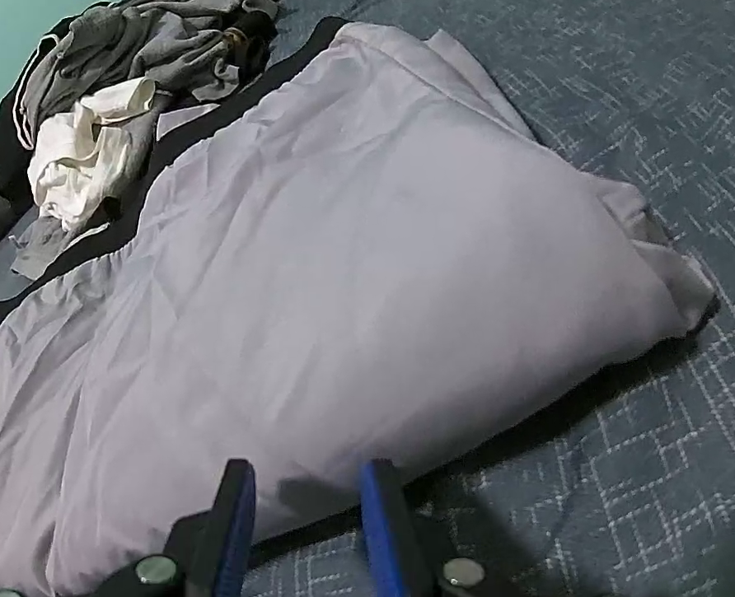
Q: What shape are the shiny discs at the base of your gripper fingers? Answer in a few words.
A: Round, like small circles
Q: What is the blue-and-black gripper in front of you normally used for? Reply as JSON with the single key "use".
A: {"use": "grasping and holding objects"}
Q: Check: the waistband at pixel (178, 135) nearer than 620 millimeters to camera? Write 1 for yes and 0 for no.
A: 1
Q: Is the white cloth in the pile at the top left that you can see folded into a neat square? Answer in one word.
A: No
